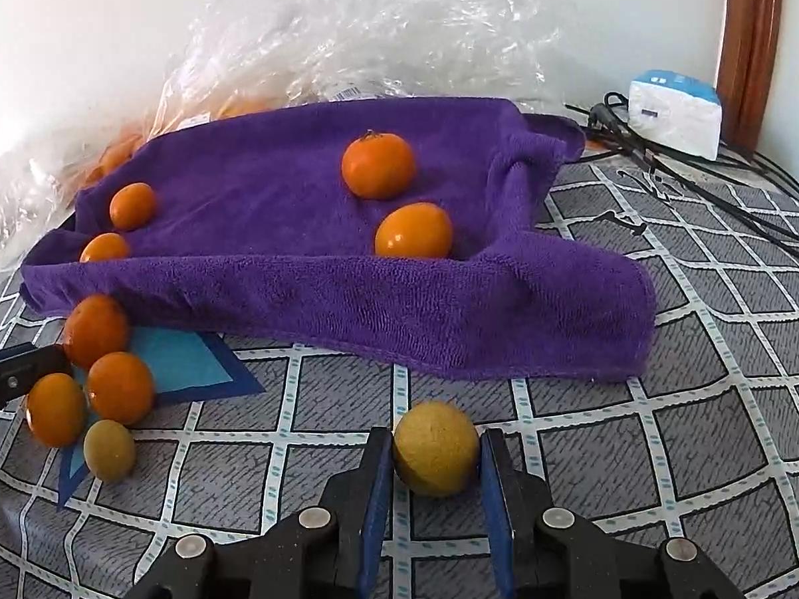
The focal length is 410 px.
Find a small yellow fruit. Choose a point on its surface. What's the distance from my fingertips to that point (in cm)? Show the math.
Where the fingertips would meet: pixel (439, 449), depth ≈ 12.9 cm
Small yellow fruit: pixel (437, 443), depth ≈ 10.7 cm
Forward = object depth - fingertip depth = 10.7 - 12.9 = -2.2 cm
Right of the fingertips ≈ -0.1 cm
Down from the fingertips ≈ -0.8 cm
Total distance = √(forward² + right² + down²) = √((-2.2)² + (-0.1)² + (-0.8)²) = 2.3 cm
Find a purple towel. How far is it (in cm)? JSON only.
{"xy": [260, 242], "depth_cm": 20.5}
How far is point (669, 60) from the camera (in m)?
0.356
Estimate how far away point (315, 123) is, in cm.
28.3
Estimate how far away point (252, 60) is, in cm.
32.4
